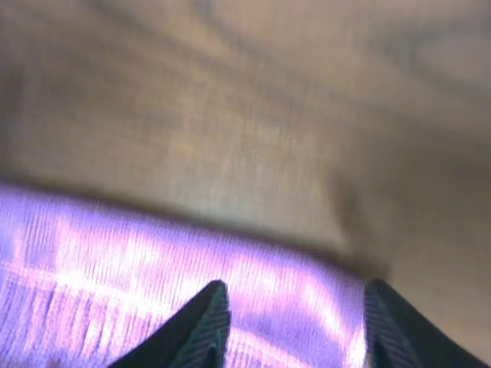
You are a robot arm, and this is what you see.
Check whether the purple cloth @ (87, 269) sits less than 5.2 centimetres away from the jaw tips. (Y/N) N
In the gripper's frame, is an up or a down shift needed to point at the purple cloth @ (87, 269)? down
